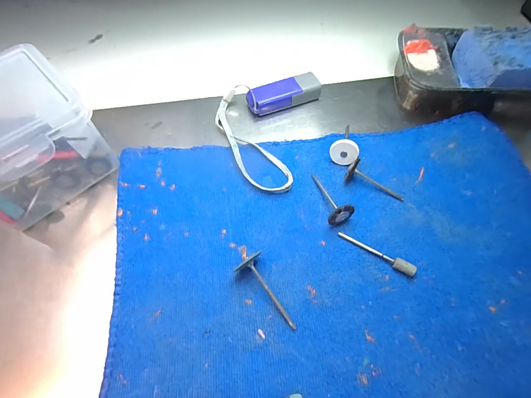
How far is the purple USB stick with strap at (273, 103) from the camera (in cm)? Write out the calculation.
Edges: (281, 79), (281, 192)
True span ≈ 8.9 cm
Span in pixels = 192 - 79 = 113 px
Focal length ≈ 280 px
Distance = focal length × true span / span in pixels = 280 × 8.9 / 113 = 22.1 cm
